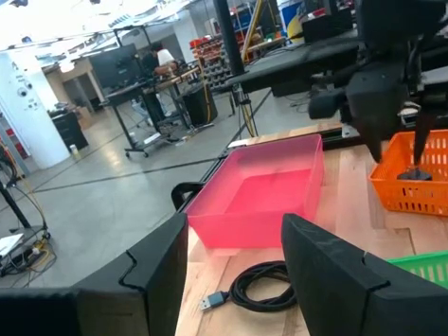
The distance from the fingertips to the orange bin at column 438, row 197 is 367 millimeters.
